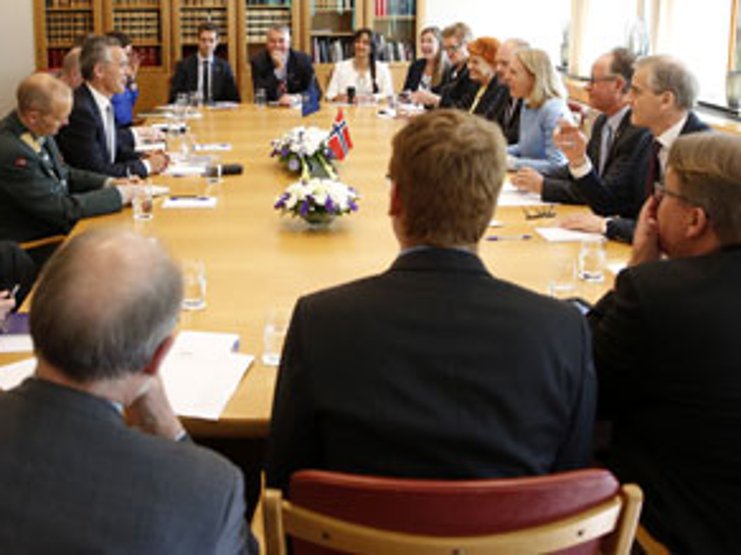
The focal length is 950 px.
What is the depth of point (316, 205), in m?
3.52
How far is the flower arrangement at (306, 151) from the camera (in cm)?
466.4
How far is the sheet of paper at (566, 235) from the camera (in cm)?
347.1
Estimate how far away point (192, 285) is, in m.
2.67
